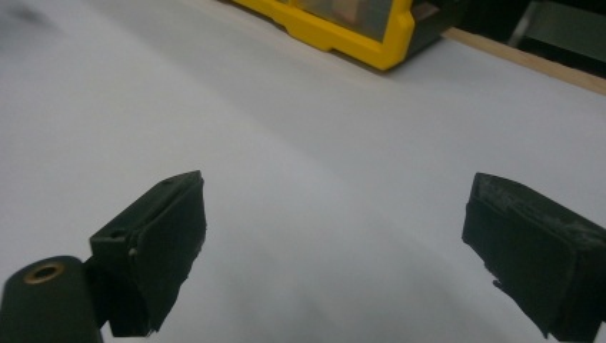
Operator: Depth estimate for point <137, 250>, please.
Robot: I'd estimate 6.1 centimeters.
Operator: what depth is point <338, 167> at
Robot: Approximately 20.4 centimeters.
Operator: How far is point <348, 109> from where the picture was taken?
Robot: Close to 25.0 centimeters.
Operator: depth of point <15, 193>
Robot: 17.3 centimeters, roughly.
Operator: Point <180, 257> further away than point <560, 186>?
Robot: No.
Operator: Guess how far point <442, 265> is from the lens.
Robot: Roughly 16.0 centimeters from the viewpoint.
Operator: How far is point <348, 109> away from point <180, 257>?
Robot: Straight line: 19.8 centimeters.
